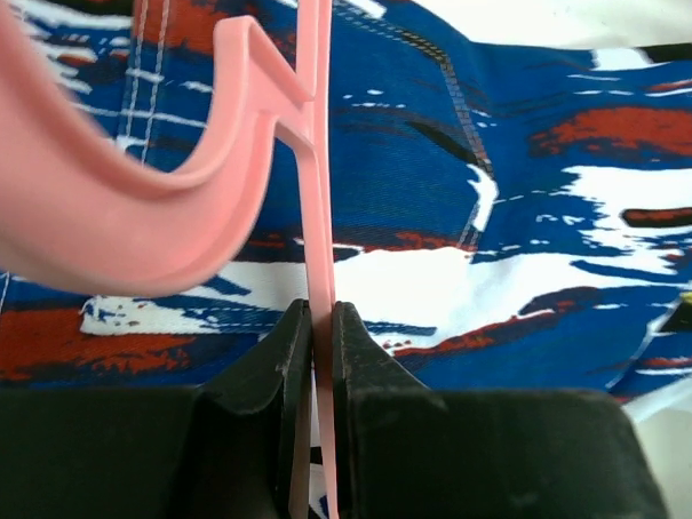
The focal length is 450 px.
Input: I'd like the distance from the camera to point column 286, row 220.
Output: 16.8 centimetres.
Input: For point column 498, row 241 and point column 464, row 433, how much farther from the camera is the first?
Output: 17.5 centimetres.
Input: What's the z-distance of point column 440, row 380 from the camera?
Output: 18.9 centimetres.
Input: please estimate depth for point column 444, row 105
Output: 20.3 centimetres.
Input: What's the z-distance of point column 487, row 234 from the camera?
Output: 20.6 centimetres.
Input: From the camera, how far is point column 587, row 20?
Output: 29.5 centimetres.
Input: how far away is point column 498, row 241 from point column 440, row 380
Output: 6.9 centimetres.
